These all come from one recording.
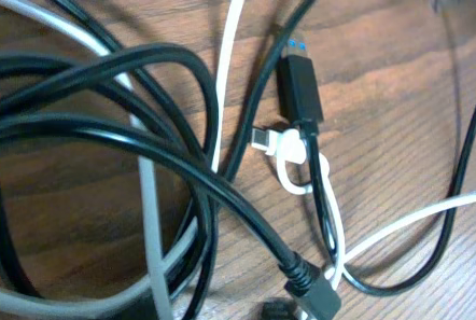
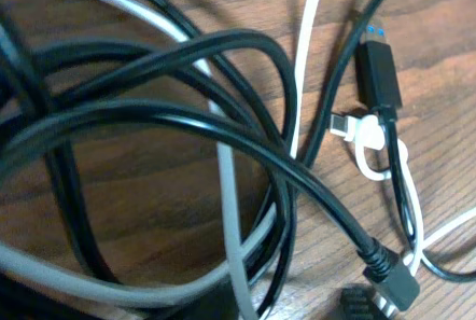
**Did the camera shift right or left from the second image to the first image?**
right

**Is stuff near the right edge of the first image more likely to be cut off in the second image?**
yes

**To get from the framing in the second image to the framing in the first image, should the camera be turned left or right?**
right

